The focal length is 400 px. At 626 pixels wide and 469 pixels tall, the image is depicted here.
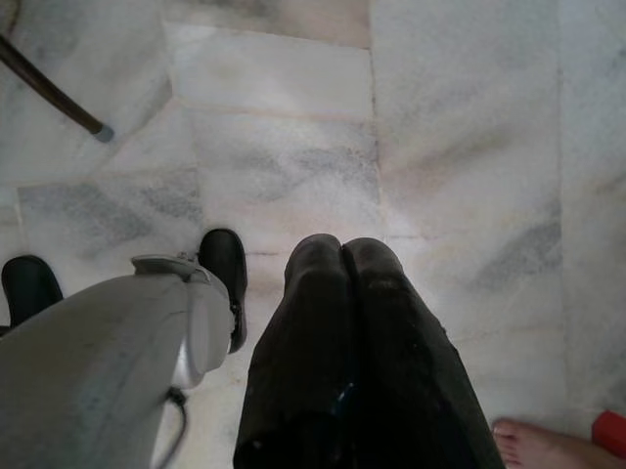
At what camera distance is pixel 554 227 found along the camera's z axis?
670 mm

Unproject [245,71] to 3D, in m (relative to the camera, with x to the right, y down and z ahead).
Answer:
(-0.095, -0.240, 0.598)

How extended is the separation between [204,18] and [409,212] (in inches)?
16.80

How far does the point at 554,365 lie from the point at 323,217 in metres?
0.488

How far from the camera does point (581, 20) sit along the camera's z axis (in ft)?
2.091

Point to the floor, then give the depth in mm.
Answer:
[461,147], 640 mm

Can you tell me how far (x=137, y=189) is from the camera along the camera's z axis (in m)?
0.602

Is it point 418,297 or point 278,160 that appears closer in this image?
point 418,297

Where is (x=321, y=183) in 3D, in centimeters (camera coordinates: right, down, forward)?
(2.0, -7.6, 62.7)

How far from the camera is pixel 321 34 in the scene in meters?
0.600

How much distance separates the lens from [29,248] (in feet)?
1.958

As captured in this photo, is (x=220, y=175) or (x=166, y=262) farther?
(x=220, y=175)

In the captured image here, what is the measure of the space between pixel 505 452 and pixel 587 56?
2.240 feet

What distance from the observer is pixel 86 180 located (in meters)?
0.592

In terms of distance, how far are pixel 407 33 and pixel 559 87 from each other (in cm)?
27.1

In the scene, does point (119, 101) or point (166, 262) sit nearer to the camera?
point (166, 262)

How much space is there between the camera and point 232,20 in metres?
0.587

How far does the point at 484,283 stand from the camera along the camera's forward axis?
66.5cm
